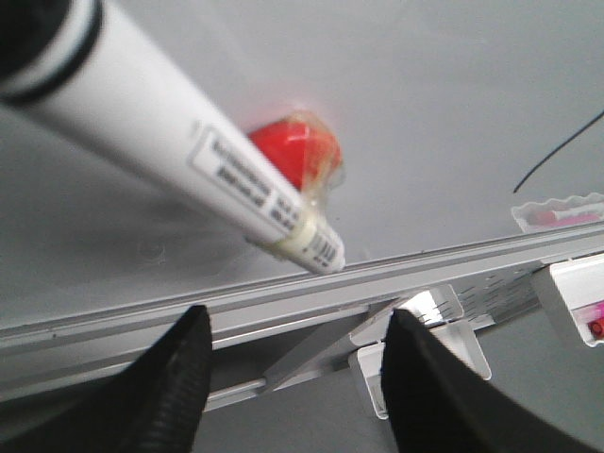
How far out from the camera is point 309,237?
0.339ft

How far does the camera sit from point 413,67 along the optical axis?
104 mm

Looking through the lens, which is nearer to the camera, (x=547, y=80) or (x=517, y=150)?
(x=547, y=80)

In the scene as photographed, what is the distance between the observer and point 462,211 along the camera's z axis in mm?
209

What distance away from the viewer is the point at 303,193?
0.100 meters

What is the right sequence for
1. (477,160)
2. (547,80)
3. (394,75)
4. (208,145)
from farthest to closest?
1. (477,160)
2. (547,80)
3. (394,75)
4. (208,145)

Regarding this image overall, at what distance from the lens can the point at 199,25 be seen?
0.076 m

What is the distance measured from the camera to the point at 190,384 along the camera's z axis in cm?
8.9

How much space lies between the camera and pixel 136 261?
15.1cm

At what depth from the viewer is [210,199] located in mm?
70

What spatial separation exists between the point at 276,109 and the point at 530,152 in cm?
11.3

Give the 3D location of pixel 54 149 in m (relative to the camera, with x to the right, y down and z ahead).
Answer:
(-0.050, -0.012, 0.094)

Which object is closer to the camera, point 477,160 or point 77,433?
point 77,433

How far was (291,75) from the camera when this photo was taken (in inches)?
3.66

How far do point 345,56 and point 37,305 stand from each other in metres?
0.131

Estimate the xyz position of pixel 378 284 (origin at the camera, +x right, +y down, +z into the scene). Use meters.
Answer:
(0.048, 0.048, 0.290)

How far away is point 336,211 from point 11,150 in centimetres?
10.0

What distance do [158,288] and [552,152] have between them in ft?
0.519

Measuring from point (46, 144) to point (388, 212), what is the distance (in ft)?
0.402

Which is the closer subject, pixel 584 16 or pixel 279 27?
pixel 279 27

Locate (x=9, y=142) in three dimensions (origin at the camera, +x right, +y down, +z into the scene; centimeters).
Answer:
(-5.5, -1.2, 8.8)

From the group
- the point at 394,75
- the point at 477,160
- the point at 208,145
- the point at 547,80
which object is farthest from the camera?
the point at 477,160

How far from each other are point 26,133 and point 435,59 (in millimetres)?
85
